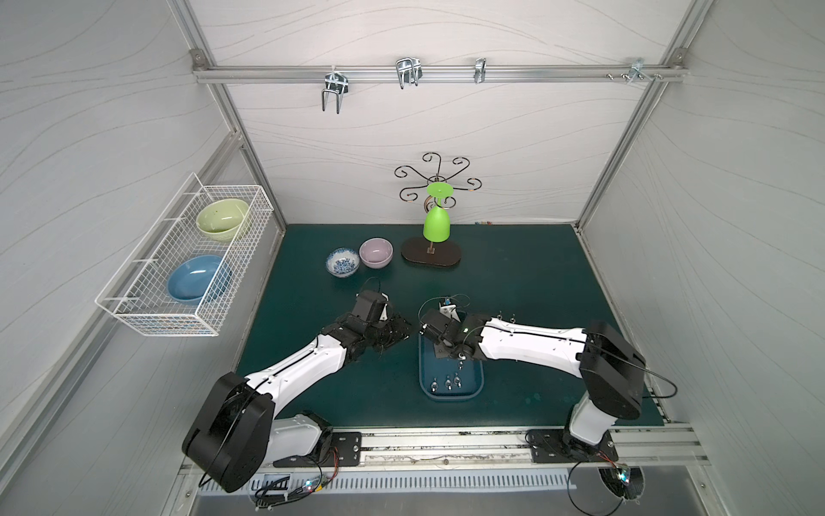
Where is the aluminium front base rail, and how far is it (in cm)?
(511, 446), 77.2 cm
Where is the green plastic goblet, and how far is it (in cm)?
(437, 219), 92.7 cm
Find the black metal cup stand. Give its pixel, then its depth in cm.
(435, 248), 113.7 cm
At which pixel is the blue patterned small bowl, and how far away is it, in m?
(341, 263), 1.103 m
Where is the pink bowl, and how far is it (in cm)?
(377, 253), 110.3 cm
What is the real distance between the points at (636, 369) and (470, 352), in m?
0.264
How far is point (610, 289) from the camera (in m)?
1.105
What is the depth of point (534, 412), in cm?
82.1
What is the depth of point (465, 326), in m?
0.626
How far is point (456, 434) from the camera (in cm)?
78.6
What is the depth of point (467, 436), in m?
0.778
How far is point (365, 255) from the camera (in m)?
1.087
